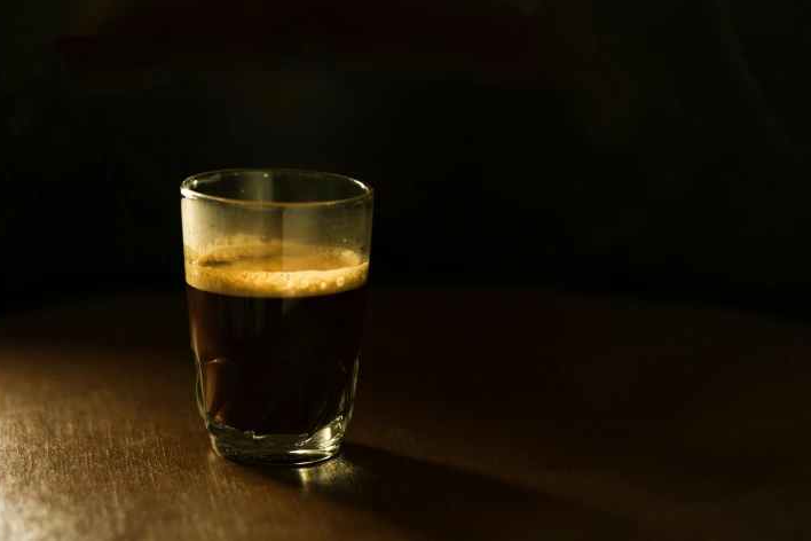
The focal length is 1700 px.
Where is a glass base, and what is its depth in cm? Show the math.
Pixel: (275, 453)
Edges: (213, 448), (335, 455)
Span in pixels = sqrt((335 - 213)**2 + (455 - 448)**2) = 122 px
Physical span ~ 4.1 cm
Depth = focal length * physical span / span in pixels = 1700 * 4.1 / 122 = 57.1 cm
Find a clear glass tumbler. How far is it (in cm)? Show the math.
Pixel: (276, 307)
Edges: (274, 170), (278, 463)
Span in pixels = sqrt((278 - 274)**2 + (463 - 170)**2) = 293 px
Physical span ~ 9.7 cm
Depth = focal length * physical span / span in pixels = 1700 * 9.7 / 293 = 56.3 cm
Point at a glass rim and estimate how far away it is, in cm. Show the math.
Pixel: (274, 204)
Edges: (180, 188), (372, 190)
Span in pixels = sqrt((372 - 180)**2 + (190 - 188)**2) = 192 px
Physical span ~ 6.5 cm
Depth = focal length * physical span / span in pixels = 1700 * 6.5 / 192 = 57.6 cm
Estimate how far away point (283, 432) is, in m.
0.566
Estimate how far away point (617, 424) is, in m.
0.611
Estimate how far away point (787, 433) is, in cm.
60.8
